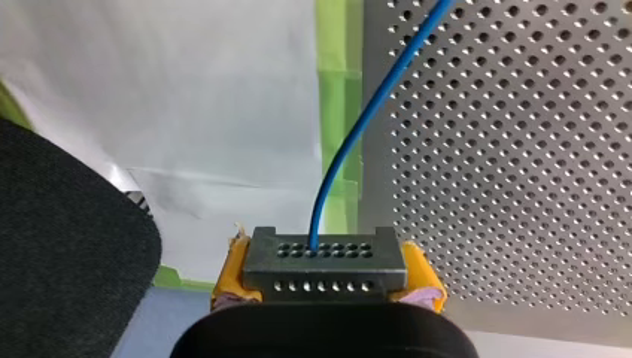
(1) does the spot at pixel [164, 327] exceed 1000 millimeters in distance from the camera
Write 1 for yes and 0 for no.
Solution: 0
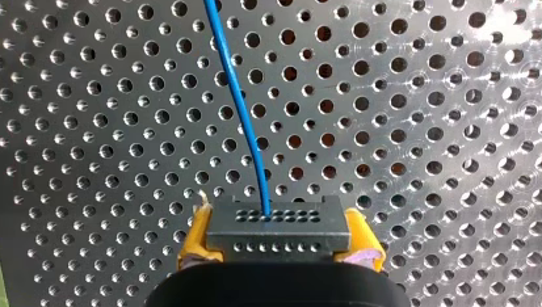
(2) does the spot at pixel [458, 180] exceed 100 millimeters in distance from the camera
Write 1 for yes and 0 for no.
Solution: 1
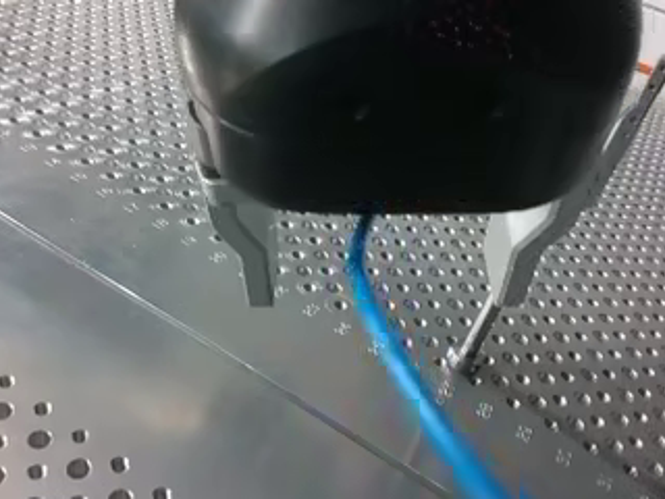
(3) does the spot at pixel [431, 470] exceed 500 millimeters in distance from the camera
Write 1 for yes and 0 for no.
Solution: 0
